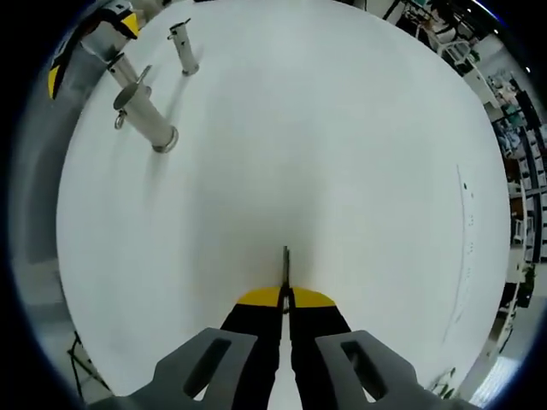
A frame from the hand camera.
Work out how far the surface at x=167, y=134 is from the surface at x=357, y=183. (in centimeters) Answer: About 15.4cm.
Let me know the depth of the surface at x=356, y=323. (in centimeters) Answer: It's 12.5cm away.
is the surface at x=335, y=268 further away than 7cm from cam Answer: Yes.
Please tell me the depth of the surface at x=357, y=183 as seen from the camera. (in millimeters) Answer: The camera is 137mm from the surface at x=357, y=183.
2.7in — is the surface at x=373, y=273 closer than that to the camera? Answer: No.
